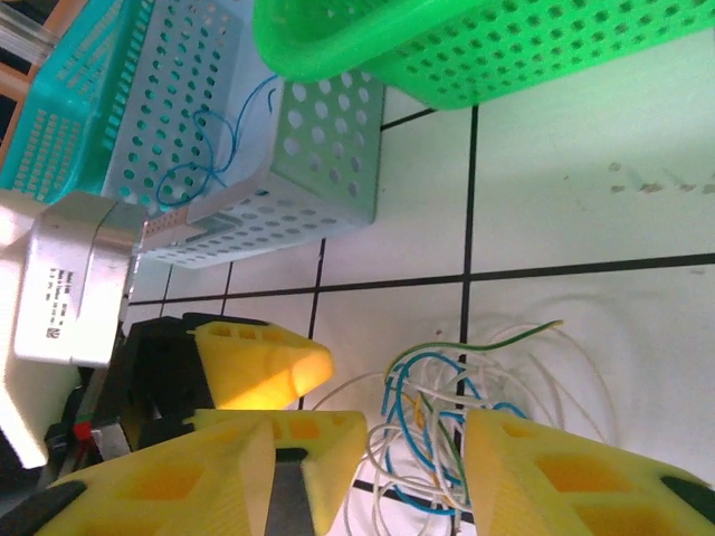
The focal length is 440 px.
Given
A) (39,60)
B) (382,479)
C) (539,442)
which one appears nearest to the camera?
(539,442)

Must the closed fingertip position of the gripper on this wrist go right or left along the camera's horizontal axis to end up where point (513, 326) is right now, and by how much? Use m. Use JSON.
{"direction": "right", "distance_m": 0.063}

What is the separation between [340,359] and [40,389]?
0.14m

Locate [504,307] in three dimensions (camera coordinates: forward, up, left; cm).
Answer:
(18.9, -1.5, -6.3)

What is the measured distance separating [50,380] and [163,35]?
0.34 meters

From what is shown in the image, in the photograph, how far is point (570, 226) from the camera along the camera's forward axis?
0.18 metres

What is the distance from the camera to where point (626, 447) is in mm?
148

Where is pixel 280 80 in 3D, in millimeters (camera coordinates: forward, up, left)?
(196, 85, 34)

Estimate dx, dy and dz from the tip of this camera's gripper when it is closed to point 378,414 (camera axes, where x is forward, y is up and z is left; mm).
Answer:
(124, -36, -8)

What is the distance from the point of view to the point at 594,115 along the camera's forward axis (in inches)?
7.31

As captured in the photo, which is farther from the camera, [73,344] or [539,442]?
[73,344]

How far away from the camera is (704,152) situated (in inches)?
6.16

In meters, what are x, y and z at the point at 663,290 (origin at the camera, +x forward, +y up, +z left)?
(0.153, -0.006, -0.107)

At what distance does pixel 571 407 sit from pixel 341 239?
154mm

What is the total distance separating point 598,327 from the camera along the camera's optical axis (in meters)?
0.16

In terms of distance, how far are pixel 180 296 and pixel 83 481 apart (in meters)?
0.34

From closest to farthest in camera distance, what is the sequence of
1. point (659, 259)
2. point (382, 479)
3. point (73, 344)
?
point (73, 344) → point (659, 259) → point (382, 479)

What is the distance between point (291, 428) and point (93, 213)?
0.289ft

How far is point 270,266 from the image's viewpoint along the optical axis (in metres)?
0.31

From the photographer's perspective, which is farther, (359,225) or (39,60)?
(39,60)

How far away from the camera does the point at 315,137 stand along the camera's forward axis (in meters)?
0.21

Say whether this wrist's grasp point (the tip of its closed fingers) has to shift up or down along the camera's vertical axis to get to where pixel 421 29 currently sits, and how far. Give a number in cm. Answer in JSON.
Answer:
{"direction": "up", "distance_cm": 11.0}

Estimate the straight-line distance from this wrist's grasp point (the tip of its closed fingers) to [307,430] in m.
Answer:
0.06

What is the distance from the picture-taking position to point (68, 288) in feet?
0.38

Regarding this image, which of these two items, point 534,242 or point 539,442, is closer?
point 539,442

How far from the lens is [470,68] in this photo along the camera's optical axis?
0.604 feet

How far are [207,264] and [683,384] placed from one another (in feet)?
1.00
